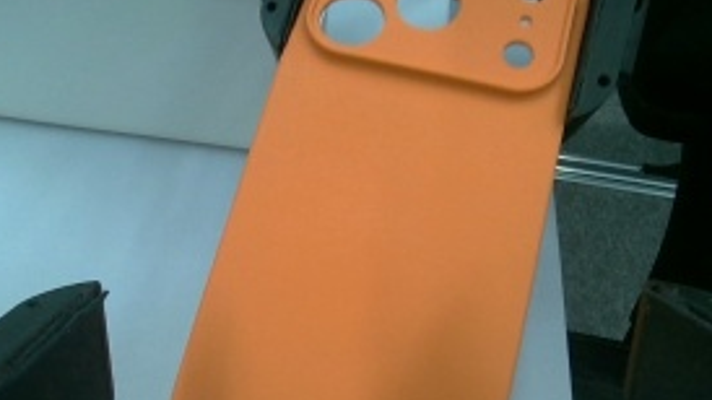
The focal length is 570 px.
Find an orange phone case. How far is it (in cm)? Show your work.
Location: (383, 255)
Endpoints: (240, 191), (535, 254)
Span in the image = √((535 - 240)² + (254 - 191)²) = 302 px
True span ≈ 7.2 cm
Distance from the camera = focal length · true span / span in the image = 570 · 7.2 / 302 = 13.6 cm
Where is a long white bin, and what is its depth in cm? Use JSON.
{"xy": [22, 37], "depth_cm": 26.3}
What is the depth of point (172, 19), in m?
0.242
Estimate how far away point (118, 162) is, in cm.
29.9
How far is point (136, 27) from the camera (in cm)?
24.9
